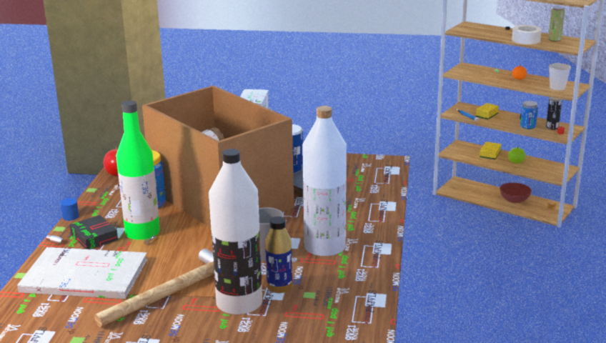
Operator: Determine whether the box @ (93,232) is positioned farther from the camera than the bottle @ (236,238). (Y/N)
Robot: Y
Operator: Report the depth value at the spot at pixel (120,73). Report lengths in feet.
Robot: 13.0
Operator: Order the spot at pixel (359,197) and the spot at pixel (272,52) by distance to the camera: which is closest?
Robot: spot at pixel (359,197)
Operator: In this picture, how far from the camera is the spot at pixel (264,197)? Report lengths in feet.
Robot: 6.4
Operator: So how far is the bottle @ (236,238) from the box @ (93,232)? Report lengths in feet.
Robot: 1.5
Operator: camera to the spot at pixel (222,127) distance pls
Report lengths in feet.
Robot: 7.0
